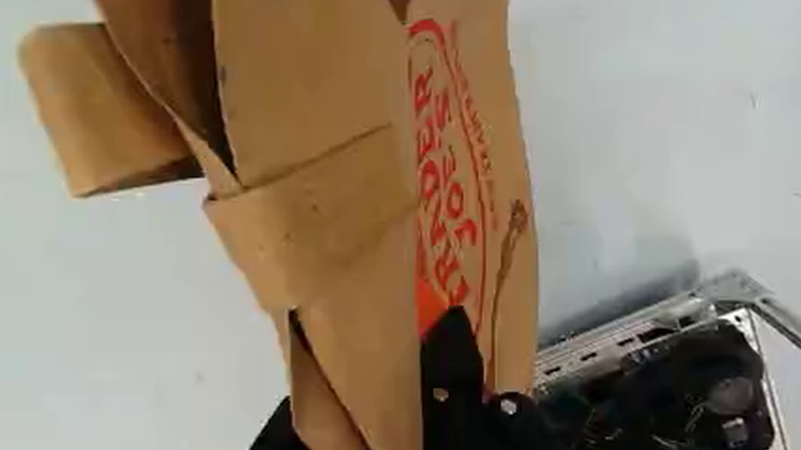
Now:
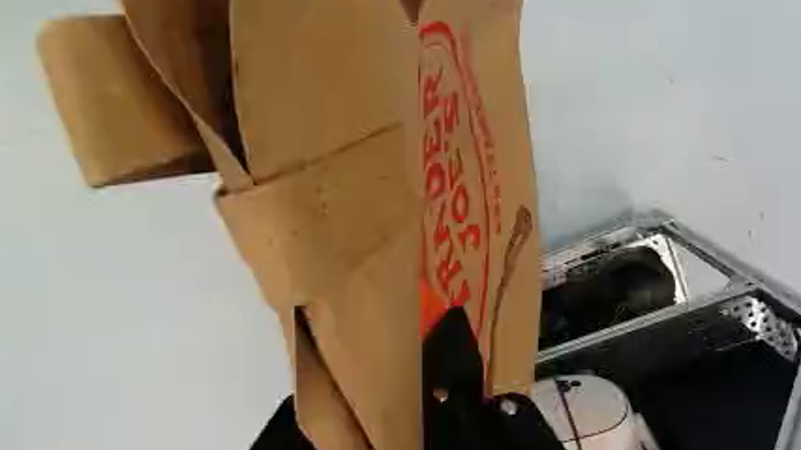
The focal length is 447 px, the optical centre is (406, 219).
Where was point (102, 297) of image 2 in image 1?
[29, 400]
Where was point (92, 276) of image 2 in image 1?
[13, 378]
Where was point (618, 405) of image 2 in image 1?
out of view
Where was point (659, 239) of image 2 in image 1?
[742, 314]
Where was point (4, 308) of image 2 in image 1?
out of view
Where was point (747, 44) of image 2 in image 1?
out of view
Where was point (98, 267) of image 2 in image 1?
[18, 367]
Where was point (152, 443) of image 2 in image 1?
out of view
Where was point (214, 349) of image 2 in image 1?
out of view
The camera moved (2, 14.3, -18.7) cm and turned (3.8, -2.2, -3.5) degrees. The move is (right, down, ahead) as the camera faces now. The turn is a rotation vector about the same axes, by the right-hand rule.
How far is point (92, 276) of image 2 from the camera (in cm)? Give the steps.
Match in image 1: (13, 378)
Lens distortion: small
Corrected for the turn = (13, 378) rotated by (-3.8, 2.2, 3.5) degrees = (24, 382)
Shift in y = 382 - 276 = 106 px
Pixels from centre = 382 - 219 = 163 px
Depth = (focal length * move down - pixels from centre * move ahead) / shift = (447 * 14.3 - 163 * (-18.7)) / 106 = (6392.1 - (-3048.1)) / 106 = 9440.2 / 106 = 89.1 cm
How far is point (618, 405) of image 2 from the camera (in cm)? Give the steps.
Match in image 1: out of view, so can't triangulate
Estimated depth ~ 40.9 cm
